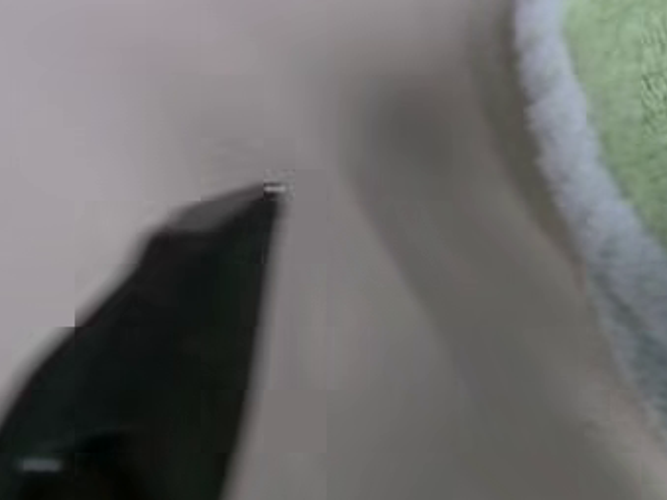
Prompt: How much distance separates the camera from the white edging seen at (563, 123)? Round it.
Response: 13 centimetres.

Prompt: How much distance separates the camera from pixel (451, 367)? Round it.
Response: 12 centimetres.

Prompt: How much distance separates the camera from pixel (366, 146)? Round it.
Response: 14 centimetres.

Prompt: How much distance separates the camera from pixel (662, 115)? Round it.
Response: 12 centimetres.

